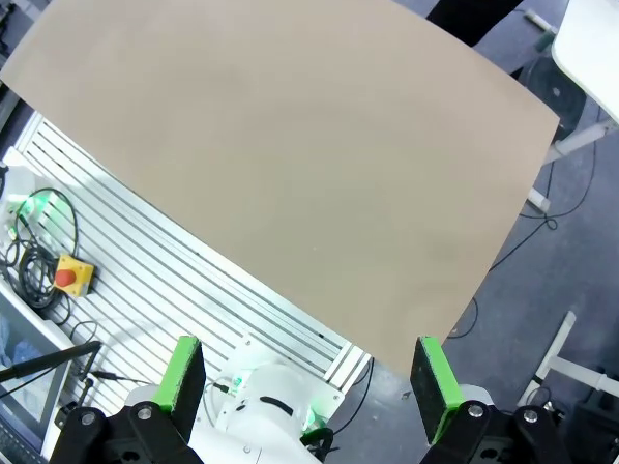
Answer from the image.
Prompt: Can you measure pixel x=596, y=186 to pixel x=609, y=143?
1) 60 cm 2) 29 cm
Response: 2)

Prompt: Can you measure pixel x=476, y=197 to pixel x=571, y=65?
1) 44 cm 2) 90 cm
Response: 1)

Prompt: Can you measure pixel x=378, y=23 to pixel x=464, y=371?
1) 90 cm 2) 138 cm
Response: 2)

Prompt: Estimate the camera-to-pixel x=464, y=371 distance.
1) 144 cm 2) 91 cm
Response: 1)

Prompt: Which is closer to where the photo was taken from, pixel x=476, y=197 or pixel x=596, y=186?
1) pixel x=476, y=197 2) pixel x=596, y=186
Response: 1)

